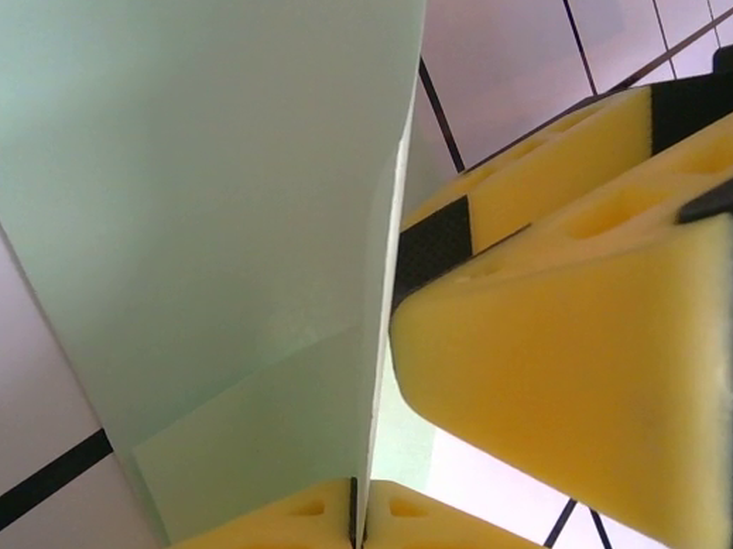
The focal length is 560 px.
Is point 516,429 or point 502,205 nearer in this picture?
point 516,429

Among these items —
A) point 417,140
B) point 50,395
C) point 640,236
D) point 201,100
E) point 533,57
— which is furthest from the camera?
point 533,57

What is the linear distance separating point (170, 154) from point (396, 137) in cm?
5.7

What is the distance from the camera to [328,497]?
0.081m

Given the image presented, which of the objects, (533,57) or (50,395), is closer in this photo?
(50,395)

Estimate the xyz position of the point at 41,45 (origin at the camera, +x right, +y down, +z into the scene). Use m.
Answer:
(-0.050, -0.035, 0.085)

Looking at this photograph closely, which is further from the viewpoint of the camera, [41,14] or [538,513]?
[538,513]

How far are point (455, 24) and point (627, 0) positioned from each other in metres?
0.145

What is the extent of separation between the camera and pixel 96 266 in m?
0.086

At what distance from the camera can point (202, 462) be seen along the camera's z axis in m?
0.093

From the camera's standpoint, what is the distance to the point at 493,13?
0.178 meters

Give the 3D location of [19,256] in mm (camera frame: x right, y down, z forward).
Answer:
(-50, -3, 79)

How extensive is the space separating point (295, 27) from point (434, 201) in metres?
0.046

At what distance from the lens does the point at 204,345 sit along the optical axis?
0.096 metres

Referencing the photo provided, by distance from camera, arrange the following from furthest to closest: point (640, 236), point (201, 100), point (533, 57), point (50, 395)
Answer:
point (533, 57), point (201, 100), point (50, 395), point (640, 236)

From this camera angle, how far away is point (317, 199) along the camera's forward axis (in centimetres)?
11.6

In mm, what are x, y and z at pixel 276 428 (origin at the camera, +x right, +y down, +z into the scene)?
(-17, 29, 103)

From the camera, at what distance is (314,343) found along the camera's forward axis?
0.111 m

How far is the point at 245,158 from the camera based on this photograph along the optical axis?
0.106 m

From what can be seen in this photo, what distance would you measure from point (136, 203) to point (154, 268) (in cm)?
1.1

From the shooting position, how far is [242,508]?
0.316ft

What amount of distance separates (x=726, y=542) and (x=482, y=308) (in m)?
0.033
